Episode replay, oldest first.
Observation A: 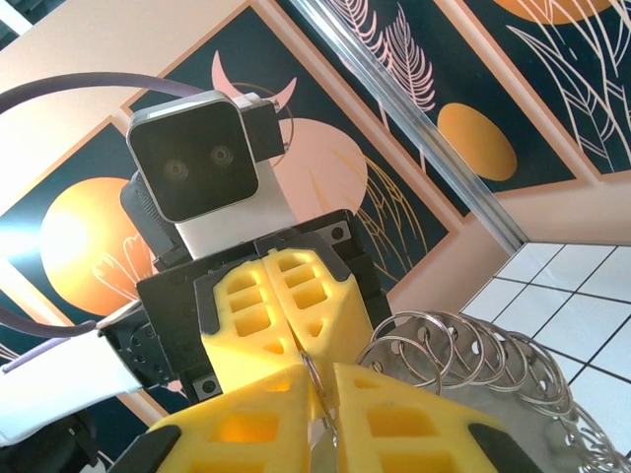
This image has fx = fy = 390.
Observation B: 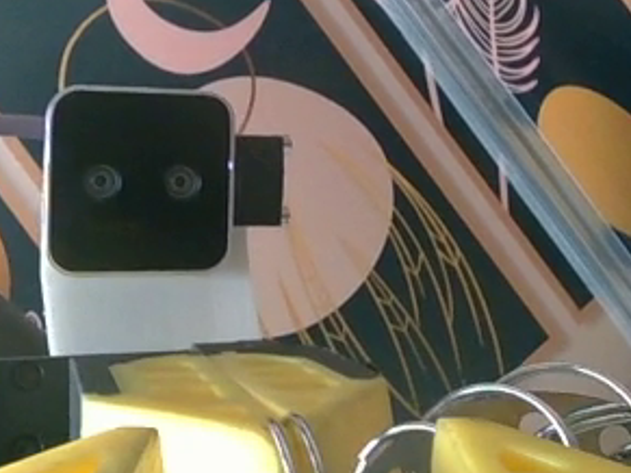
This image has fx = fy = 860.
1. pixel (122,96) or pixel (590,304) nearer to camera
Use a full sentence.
Of the two, pixel (122,96) and pixel (590,304), the one nearest the camera is pixel (122,96).
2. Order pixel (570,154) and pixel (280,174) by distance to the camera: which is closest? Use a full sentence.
Between pixel (570,154) and pixel (280,174), the one closer to the camera is pixel (280,174).
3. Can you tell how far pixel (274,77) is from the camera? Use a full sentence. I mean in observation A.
Pixel (274,77) lies at roughly 76.2 cm from the camera.
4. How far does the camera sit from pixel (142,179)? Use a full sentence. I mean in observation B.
Pixel (142,179) is at a depth of 19.1 cm.
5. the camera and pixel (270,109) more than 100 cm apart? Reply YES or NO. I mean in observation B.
NO.
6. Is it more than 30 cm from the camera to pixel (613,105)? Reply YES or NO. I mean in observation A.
YES.
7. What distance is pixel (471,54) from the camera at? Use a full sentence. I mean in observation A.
From where the picture was taken, pixel (471,54) is about 56.2 cm away.
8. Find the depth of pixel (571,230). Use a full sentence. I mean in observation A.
The distance from the camera to pixel (571,230) is 67.8 cm.
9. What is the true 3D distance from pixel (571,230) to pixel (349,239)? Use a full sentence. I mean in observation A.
The distance of pixel (571,230) from pixel (349,239) is about 65.6 cm.
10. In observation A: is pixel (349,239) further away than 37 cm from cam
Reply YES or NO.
NO.
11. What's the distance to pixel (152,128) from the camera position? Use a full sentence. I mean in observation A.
The distance between the lens and pixel (152,128) is 13.9 cm.
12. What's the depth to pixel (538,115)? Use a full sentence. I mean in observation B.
The z-distance from the camera to pixel (538,115) is 85.4 cm.
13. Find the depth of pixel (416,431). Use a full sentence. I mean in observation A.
The range from the camera to pixel (416,431) is 7.1 cm.
